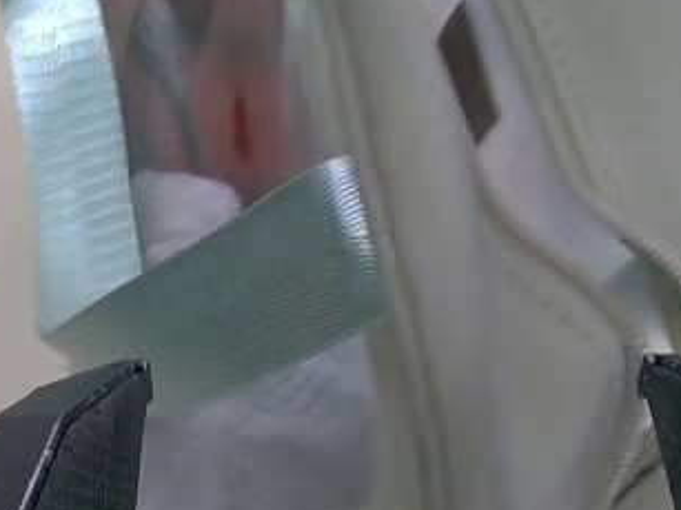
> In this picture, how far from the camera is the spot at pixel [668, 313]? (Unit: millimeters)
About 112 mm.
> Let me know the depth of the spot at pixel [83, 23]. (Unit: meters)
About 0.189 m.
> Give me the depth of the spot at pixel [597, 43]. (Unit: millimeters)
About 137 mm.
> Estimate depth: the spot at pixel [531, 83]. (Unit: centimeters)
About 12.9 cm.
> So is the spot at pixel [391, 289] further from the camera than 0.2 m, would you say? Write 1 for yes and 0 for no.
0
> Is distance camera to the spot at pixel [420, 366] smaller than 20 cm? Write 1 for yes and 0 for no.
1
